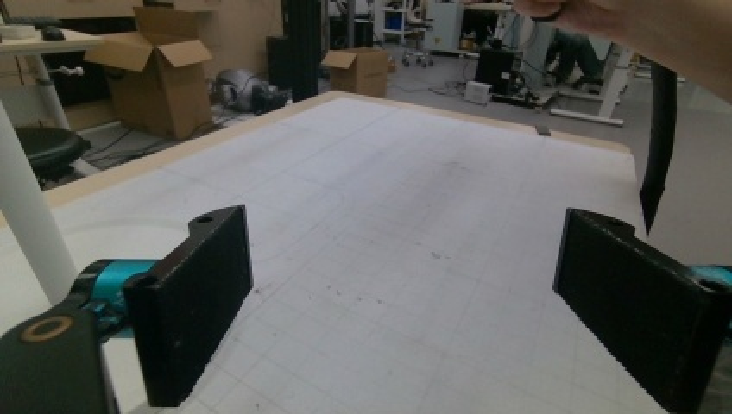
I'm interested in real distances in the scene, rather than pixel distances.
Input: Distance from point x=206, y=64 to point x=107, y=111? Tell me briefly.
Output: Roughly 0.80 metres.
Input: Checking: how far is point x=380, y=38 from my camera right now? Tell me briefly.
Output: Somewhere near 4.53 metres.
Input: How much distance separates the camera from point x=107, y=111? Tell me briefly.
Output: 2.42 metres.
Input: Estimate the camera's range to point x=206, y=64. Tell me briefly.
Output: 2.88 metres from the camera.
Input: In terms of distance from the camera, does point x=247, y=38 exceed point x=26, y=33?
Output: Yes
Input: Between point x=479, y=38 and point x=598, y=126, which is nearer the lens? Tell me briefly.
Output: Point x=598, y=126, I think.
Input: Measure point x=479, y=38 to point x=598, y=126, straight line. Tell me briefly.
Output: Around 2.03 metres, point to point.
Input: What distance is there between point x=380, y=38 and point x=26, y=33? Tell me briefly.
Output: It's about 3.83 metres.
